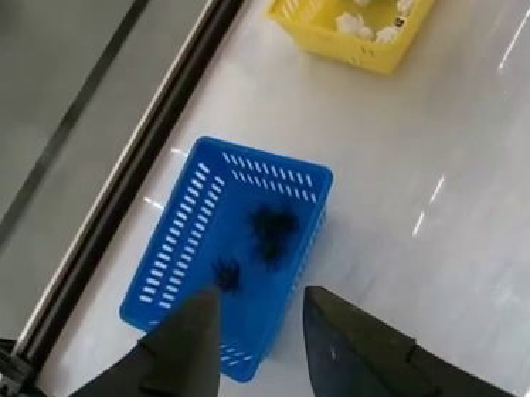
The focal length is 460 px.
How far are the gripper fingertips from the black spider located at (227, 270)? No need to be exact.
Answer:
Approximately 11 inches
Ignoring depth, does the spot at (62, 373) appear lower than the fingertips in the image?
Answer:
Yes
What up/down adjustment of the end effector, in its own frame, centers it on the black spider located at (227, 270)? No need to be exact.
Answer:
Down: 4 inches
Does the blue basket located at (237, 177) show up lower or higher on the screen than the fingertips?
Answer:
Higher
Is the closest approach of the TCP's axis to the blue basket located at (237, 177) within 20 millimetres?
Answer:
No
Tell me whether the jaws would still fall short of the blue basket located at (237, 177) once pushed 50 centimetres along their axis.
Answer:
No
